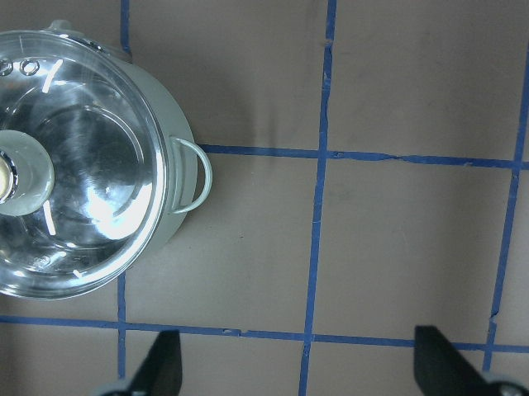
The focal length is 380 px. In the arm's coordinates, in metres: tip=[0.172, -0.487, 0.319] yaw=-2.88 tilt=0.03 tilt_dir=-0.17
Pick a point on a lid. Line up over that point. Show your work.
Lid: at (87, 119)
Where the gripper would land: (285, 224)
Error right in the picture ~ -0.220 m
Error up in the picture ~ 0.127 m
Picture right, in the arm's axes = (cos(yaw), sin(yaw)) = (cos(-2.88), sin(-2.88)) = (-0.966, -0.259)
Picture up, in the arm's axes = (-sin(yaw), cos(yaw)) = (0.259, -0.966)
Move = error right * picture right + error up * picture up = -0.220 * (-0.966, -0.259) + 0.127 * (0.259, -0.966) = (0.245, -0.066) m
Target = tip + move = (0.172, -0.487) + (0.245, -0.066) = (0.417, -0.553) m
Distance to move = sqrt(0.245**2 + (-0.066)**2) = 0.254 m
Lined up before the move (within 0.02 m)? 0.254 >= 0.02, so no
